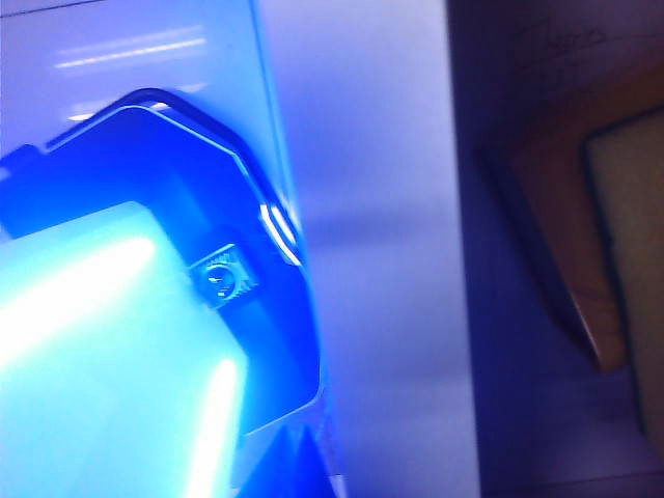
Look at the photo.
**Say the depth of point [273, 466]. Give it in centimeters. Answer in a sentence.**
Seen from the camera, point [273, 466] lies at a depth of 8.2 centimeters.

